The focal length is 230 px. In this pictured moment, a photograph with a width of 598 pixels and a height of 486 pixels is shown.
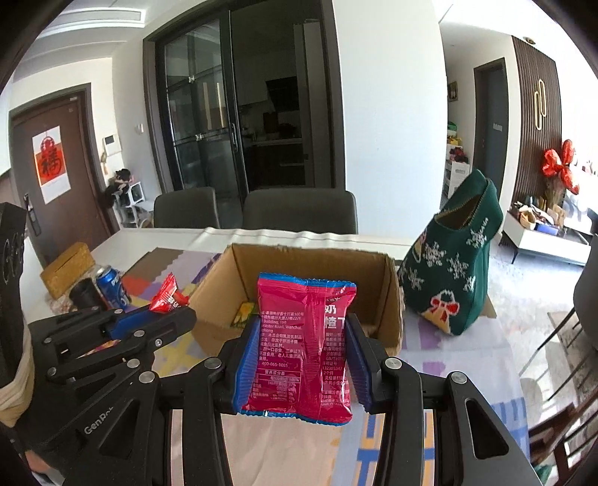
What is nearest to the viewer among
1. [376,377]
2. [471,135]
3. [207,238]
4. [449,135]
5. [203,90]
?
[376,377]

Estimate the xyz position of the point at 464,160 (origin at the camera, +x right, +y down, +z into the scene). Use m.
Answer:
(2.410, -1.451, 2.591)

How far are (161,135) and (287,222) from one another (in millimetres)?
1675

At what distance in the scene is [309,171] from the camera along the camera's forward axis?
62.83 inches

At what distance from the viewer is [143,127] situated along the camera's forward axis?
1.40 meters

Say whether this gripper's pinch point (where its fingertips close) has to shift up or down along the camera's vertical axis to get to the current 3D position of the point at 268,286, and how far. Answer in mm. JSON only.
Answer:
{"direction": "up", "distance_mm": 22}

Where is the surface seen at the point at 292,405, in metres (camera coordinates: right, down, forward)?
(-0.005, 0.069, 0.091)

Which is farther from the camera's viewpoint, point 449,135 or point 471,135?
point 449,135

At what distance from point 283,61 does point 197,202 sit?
123.30 inches

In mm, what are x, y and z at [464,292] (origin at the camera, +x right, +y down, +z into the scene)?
(245, 53, 285)

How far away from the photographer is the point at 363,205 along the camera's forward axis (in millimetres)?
1368

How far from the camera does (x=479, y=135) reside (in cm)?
216.4

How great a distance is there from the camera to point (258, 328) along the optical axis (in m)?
0.10

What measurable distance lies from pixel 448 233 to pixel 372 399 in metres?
0.29

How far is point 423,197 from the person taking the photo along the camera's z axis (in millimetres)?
1234

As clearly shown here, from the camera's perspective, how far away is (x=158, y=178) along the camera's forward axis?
166.0cm

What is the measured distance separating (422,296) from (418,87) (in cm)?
120.5

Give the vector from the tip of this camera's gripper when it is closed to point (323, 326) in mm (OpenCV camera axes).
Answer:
(9, -4, -25)

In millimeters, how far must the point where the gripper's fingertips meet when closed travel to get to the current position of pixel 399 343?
106

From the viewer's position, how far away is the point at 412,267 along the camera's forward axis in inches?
13.62

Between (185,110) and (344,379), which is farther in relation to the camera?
(185,110)

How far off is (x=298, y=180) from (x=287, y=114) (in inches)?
42.76

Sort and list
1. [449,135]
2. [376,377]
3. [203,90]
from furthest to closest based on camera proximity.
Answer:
[449,135] > [203,90] > [376,377]

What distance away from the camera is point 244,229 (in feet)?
2.49

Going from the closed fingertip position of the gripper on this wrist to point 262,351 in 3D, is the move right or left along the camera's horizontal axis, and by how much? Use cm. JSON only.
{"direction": "left", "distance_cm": 2.0}

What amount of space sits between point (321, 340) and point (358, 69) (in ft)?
4.46

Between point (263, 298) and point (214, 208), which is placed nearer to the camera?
point (263, 298)
